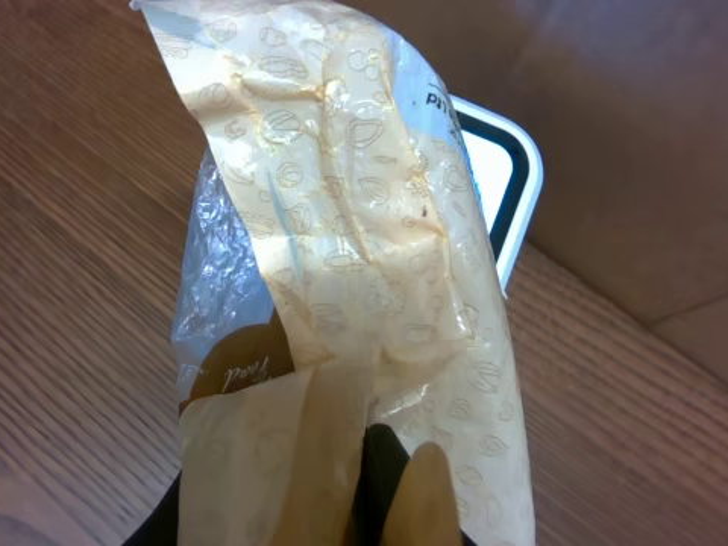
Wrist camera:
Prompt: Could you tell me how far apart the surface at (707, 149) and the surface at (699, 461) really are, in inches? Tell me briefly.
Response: As the crow flies, the surface at (707, 149) to the surface at (699, 461) is 6.3 in.

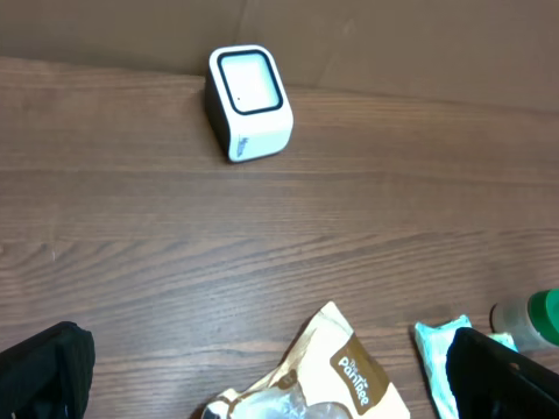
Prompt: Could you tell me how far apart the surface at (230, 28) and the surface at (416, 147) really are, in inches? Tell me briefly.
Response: As the crow flies, the surface at (230, 28) to the surface at (416, 147) is 13.6 in.

